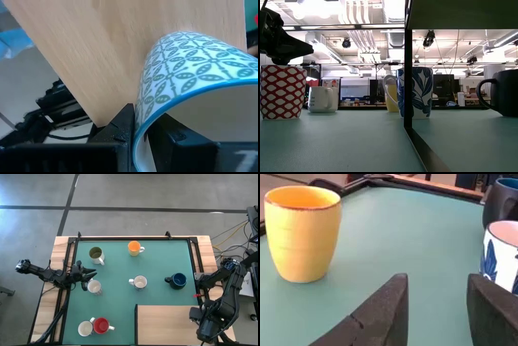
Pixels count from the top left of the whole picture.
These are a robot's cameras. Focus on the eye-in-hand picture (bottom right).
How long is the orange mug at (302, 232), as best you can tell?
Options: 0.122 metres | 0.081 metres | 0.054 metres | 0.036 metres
0.122 metres
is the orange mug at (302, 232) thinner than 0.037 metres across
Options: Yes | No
No
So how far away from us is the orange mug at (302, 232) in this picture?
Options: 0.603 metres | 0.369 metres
0.369 metres
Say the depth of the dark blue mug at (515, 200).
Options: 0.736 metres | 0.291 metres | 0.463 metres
0.463 metres
